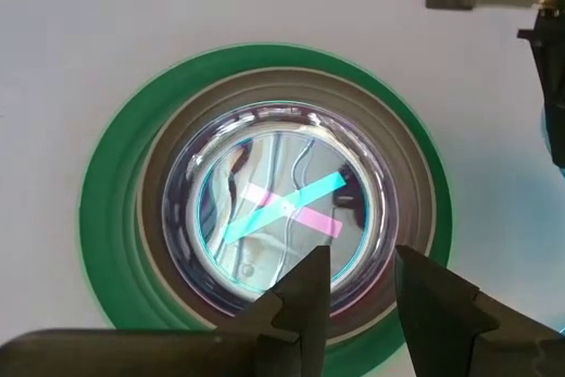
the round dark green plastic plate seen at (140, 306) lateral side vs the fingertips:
left
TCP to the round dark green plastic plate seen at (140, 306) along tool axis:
7.5 centimeters
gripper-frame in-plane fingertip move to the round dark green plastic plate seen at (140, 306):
left by 12.1 centimeters, down by 7.5 centimeters
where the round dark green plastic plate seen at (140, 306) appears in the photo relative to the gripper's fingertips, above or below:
below
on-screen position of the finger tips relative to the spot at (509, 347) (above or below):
above
